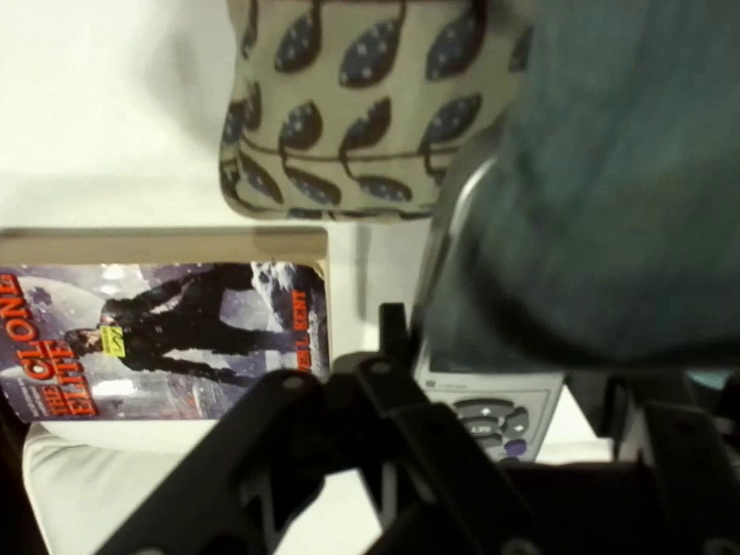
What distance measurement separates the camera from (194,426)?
36.8 cm

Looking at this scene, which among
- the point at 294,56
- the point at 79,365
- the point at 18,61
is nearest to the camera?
the point at 294,56

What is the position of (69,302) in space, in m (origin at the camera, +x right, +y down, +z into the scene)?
(-0.144, 0.012, 0.275)

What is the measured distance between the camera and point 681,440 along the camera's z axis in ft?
0.303

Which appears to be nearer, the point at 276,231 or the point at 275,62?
the point at 275,62

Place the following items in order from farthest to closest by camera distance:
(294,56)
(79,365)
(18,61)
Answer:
(79,365) → (18,61) → (294,56)

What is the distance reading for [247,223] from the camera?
0.936ft

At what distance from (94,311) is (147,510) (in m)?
0.219

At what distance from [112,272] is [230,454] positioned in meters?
0.199

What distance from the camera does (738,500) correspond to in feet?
0.252

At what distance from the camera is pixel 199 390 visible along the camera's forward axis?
0.306m

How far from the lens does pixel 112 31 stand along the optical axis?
0.241 metres

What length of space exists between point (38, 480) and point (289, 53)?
1.345 feet

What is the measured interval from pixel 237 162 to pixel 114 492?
334 millimetres

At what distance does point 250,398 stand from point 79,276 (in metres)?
0.193

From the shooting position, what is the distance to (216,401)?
0.311m

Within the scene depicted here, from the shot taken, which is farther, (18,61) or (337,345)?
(337,345)

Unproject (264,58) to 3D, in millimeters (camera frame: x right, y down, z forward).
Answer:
(-29, -61, 157)

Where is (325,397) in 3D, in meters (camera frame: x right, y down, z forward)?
(-0.010, 0.026, 0.122)

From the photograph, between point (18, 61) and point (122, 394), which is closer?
point (18, 61)

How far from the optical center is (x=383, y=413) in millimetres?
103

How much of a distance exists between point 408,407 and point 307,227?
19.6 centimetres

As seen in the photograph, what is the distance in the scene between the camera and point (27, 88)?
0.831 ft
